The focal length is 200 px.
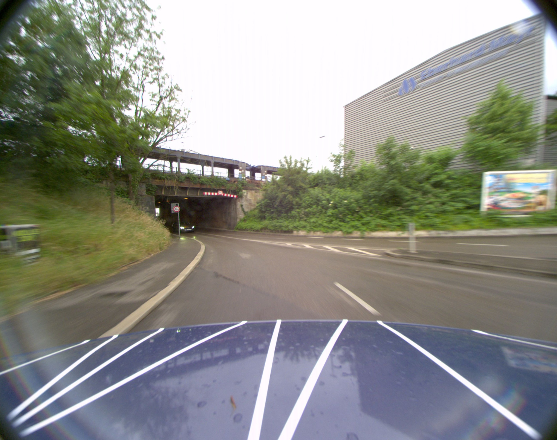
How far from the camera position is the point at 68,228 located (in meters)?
7.04

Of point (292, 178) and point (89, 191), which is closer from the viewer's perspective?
point (89, 191)

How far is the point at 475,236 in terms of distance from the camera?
38.8 ft

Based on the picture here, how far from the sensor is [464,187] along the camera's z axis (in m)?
14.1

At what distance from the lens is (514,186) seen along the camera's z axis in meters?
12.0

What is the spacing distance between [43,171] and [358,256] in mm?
15044

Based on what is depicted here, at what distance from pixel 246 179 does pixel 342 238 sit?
16.3 m

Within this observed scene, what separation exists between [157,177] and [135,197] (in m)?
3.02

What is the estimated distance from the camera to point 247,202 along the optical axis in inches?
999

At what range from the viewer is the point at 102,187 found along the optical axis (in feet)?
51.4

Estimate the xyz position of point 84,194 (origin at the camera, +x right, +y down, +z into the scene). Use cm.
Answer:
(-1129, -162, 1133)

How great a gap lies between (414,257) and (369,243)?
5.40 metres

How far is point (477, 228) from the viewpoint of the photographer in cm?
1170

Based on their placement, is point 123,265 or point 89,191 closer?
point 123,265

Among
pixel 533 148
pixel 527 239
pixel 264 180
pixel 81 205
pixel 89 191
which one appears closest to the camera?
pixel 81 205

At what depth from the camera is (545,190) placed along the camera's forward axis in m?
11.9

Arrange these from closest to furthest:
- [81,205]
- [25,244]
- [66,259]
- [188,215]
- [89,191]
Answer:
[25,244], [66,259], [81,205], [89,191], [188,215]

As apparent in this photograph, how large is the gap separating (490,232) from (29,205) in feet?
73.3

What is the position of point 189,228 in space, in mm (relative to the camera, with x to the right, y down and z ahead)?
(-11115, 774, 24168)

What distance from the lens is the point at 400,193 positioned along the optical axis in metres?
14.0

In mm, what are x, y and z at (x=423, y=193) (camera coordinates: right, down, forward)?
(11474, -2297, 15605)

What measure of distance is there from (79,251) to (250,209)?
65.1 feet

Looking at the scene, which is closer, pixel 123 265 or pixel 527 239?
pixel 123 265
